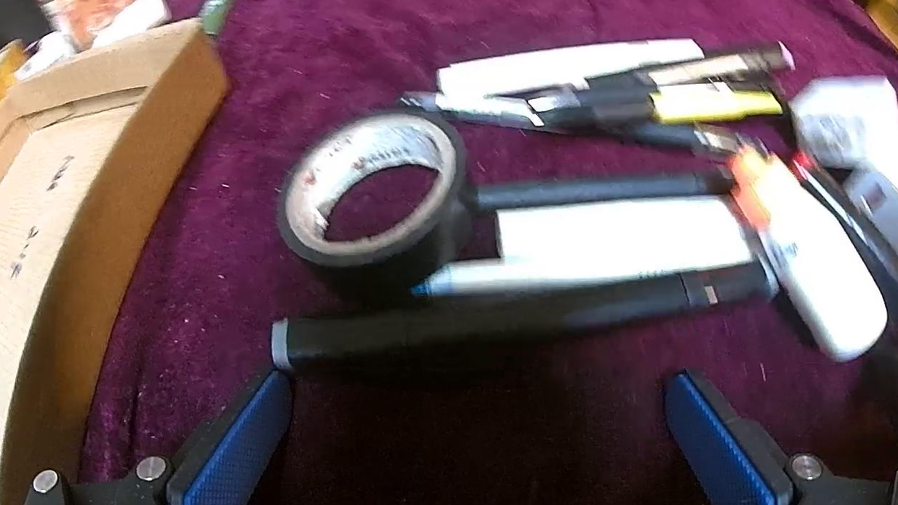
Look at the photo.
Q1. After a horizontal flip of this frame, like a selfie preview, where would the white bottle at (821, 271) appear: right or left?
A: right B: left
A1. B

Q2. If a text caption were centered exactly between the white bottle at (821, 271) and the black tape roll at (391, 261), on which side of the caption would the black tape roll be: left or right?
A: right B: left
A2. B

